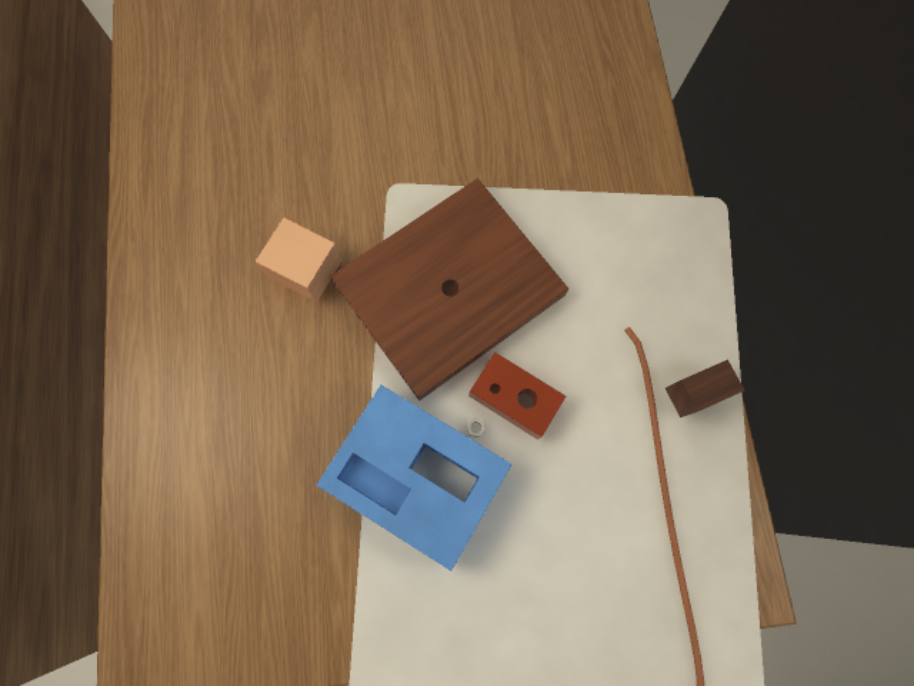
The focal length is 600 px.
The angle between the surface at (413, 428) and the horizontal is 0°.
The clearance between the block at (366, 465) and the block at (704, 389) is 14.3 centimetres.
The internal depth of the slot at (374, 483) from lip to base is 1.4 centimetres.
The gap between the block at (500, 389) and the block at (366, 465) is 3.1 centimetres.
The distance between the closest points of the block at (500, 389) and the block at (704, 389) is 8.5 centimetres.
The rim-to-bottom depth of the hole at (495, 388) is 1.0 centimetres.
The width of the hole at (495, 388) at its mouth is 0.8 centimetres.
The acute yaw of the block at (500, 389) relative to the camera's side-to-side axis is 32°.
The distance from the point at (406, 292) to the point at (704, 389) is 24.1 centimetres.
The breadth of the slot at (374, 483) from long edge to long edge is 2.1 centimetres.
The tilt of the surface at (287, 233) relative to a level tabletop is 0°.
